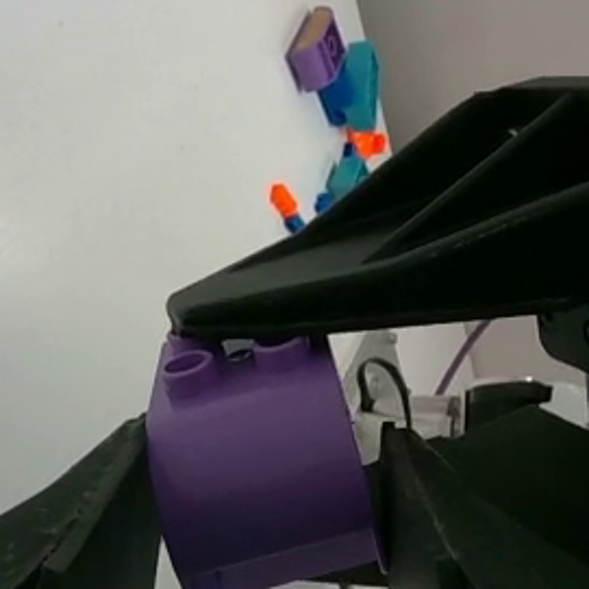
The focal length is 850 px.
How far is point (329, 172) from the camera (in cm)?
64.7
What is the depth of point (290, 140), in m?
0.585
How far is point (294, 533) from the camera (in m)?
0.130
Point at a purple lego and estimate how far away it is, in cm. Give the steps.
Pixel: (261, 487)
Edge pixels: (223, 353), (284, 582)
Size in the image = sqrt((284 - 223)^2 + (582 - 353)^2) = 237 px
True size: about 3.9 cm
Distance from the camera = focal length * true size / size in the image = 850 * 3.9 / 237 = 14.0 cm
